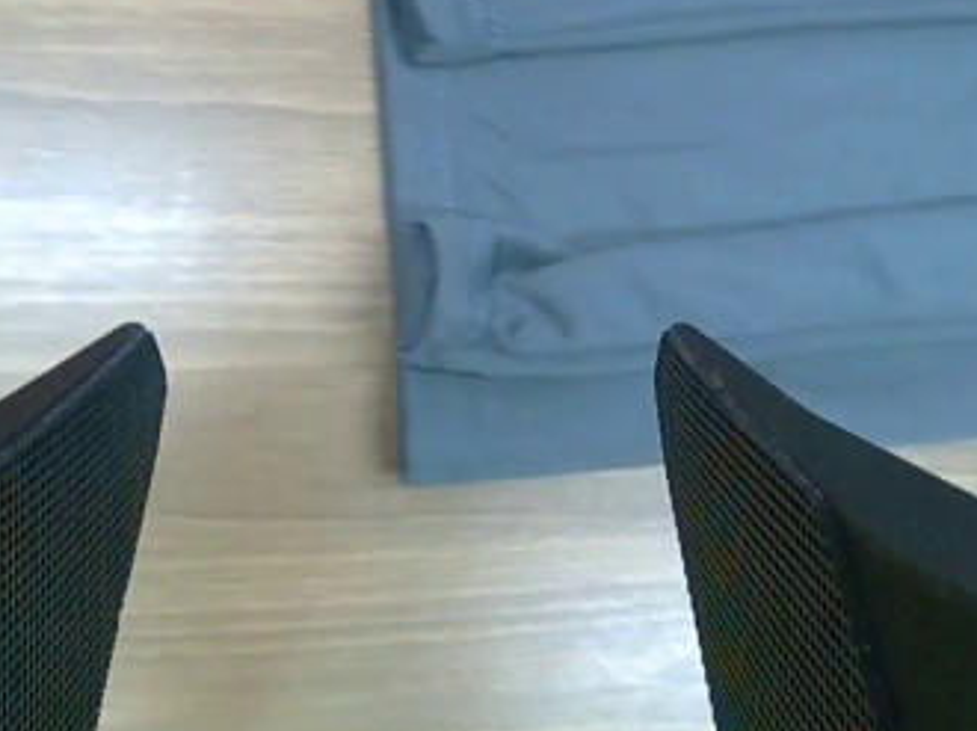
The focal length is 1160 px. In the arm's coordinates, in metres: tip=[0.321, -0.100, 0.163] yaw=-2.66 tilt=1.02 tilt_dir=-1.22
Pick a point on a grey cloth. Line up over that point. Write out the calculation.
Grey cloth: pixel (922, 48)
Spot straight below the gripper: (309, 361)
Offset right in the picture ≈ 0.174 m
Offset up in the picture ≈ 0.089 m
Picture right, in the arm's axes = (cos(yaw), sin(yaw)) = (cos(-2.66), sin(-2.66)) = (-0.886, -0.463)
Picture up, in the arm's axes = (-sin(yaw), cos(yaw)) = (0.463, -0.886)
Move = offset right × picture right + offset up × picture up = 0.174 × (-0.886, -0.463) + 0.089 × (0.463, -0.886) = (-0.113, -0.159) m
Target = tip + move = (0.321, -0.100) + (-0.113, -0.159) = (0.208, -0.259) m
Length of the move = √((-0.113)² + (-0.159)²) = 0.195 m
Lined up to begin with (within 0.02 m)? 0.195 ≥ 0.02, so no
